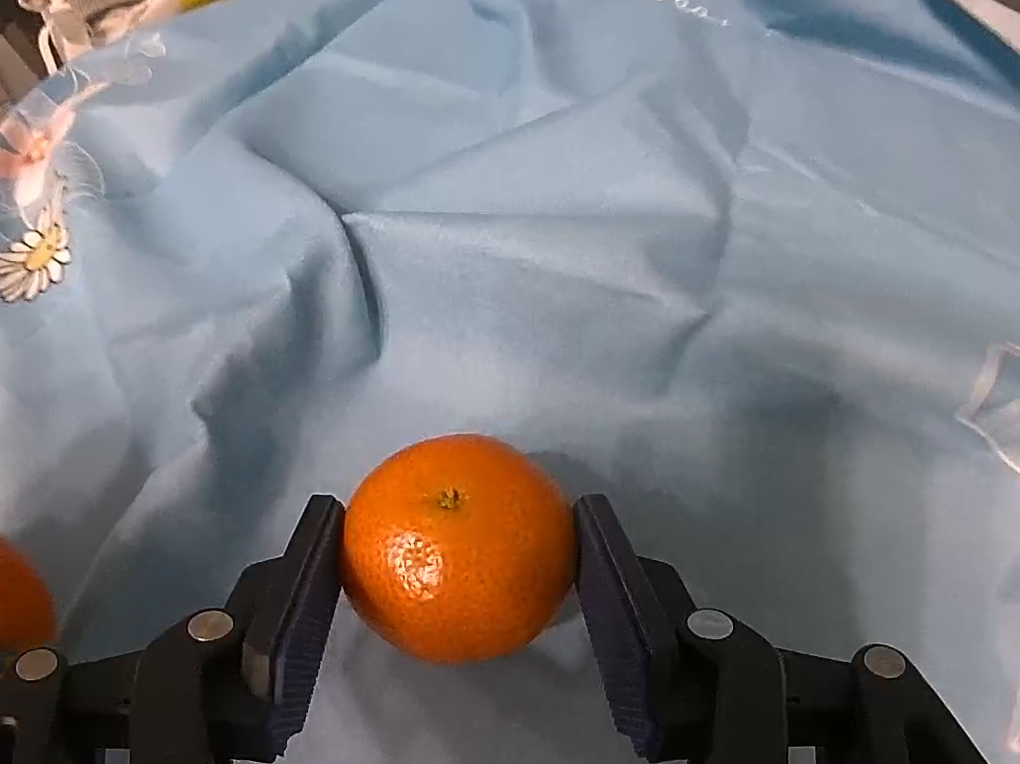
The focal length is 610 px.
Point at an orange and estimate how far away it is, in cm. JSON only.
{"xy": [459, 530], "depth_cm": 9.8}
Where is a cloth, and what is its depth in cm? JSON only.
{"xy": [624, 159], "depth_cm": 19.0}
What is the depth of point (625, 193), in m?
0.180
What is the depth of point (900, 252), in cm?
18.2
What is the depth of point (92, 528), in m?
0.157
